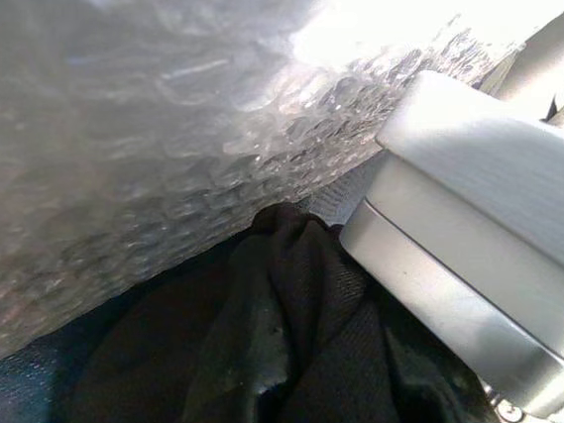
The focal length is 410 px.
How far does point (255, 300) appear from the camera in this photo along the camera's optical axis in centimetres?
6.5

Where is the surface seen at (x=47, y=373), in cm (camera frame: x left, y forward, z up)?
(6.2, 10.5, -4.3)

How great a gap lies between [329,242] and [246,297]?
0.018 meters

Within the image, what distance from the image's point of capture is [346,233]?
69 millimetres

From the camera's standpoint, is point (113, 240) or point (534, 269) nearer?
point (534, 269)

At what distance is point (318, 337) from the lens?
6.0 centimetres

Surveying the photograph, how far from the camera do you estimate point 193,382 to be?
6.1 centimetres

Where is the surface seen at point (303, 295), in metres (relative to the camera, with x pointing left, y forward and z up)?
(-0.003, 0.064, -0.013)

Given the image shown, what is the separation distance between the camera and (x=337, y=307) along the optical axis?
0.062m

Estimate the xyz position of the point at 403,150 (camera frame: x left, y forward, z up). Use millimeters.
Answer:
(-18, 60, 9)

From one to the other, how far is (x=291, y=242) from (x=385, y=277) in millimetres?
20

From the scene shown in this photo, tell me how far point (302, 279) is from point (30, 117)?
45 millimetres

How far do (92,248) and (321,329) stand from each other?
1.77 inches

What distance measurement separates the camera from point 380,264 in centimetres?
6.3

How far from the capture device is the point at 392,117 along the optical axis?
2.43 inches

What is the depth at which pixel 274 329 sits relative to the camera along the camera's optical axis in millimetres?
62

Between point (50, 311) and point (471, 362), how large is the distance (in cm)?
8.6

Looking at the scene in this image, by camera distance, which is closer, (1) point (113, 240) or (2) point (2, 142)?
(2) point (2, 142)

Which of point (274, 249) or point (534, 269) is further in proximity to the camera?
point (274, 249)

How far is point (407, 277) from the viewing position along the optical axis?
60 mm

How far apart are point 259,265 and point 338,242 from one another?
1.5 cm
